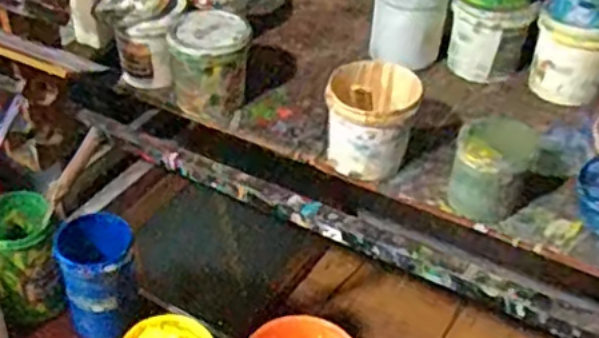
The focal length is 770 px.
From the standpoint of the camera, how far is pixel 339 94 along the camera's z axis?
1102 millimetres

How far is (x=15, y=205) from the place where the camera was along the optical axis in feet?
3.170

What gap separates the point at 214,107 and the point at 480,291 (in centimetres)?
47.6

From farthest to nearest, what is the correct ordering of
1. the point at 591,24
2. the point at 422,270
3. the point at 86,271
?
the point at 591,24 > the point at 422,270 > the point at 86,271

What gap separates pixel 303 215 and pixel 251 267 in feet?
1.812

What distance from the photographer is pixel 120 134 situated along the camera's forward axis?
133.0cm

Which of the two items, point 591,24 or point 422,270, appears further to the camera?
point 591,24

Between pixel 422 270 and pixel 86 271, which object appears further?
pixel 422 270

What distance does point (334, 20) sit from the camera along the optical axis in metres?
1.449

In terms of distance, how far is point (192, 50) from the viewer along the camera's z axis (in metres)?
1.110

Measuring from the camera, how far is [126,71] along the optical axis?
125.1cm

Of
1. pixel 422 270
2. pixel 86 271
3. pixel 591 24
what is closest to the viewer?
pixel 86 271

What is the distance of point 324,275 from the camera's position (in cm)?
178.4

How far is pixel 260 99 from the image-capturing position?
122.7cm

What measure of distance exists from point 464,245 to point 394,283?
71.2 cm

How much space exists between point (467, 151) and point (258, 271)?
2.285 ft

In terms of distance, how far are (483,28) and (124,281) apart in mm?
685

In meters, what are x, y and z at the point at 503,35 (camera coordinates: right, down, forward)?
(0.298, -0.198, 1.242)

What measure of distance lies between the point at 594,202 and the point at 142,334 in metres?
0.573

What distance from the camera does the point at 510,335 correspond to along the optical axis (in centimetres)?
165.0

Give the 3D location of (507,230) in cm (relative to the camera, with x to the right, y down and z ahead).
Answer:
(25.9, 8.0, 104.1)

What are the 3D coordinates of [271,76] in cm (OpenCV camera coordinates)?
(-4.9, -14.9, 127.1)
